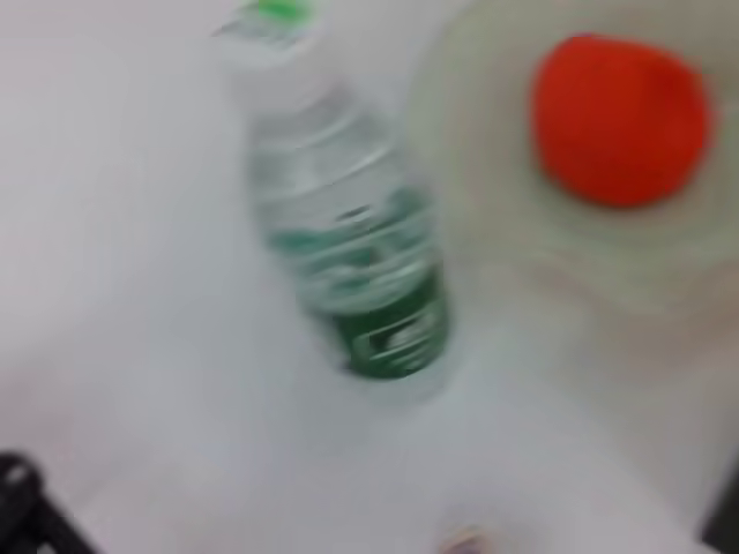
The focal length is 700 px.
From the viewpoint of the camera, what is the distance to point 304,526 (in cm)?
28.4

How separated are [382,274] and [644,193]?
15.7 cm

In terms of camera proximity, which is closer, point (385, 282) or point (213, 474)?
point (385, 282)

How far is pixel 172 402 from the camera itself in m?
0.330

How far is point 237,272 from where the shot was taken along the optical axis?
36.8 cm

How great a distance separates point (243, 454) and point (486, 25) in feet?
0.874

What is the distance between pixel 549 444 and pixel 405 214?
12.3 cm

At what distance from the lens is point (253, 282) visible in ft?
1.190

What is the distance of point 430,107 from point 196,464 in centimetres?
22.9

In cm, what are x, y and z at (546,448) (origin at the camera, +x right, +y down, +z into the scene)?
(6.9, 6.9, 28.5)

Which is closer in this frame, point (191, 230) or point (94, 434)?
point (94, 434)

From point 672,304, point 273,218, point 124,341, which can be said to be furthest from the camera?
point 124,341

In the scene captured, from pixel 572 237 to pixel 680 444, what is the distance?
0.359 feet

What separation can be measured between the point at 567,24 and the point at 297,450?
263 millimetres

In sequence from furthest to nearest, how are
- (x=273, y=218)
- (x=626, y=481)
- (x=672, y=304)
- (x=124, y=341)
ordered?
(x=124, y=341)
(x=672, y=304)
(x=626, y=481)
(x=273, y=218)

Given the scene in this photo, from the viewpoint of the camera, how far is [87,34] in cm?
53.0

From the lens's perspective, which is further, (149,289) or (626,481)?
(149,289)

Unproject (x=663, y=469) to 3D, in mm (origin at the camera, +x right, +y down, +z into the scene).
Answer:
(110, 73, 272)

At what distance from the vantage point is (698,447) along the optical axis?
274mm

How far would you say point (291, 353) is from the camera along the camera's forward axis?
1.093 feet

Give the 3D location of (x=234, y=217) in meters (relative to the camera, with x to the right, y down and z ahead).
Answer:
(-0.080, -0.034, 0.392)

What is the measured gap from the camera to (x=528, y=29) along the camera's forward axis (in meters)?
0.386

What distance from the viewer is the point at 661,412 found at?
0.933ft
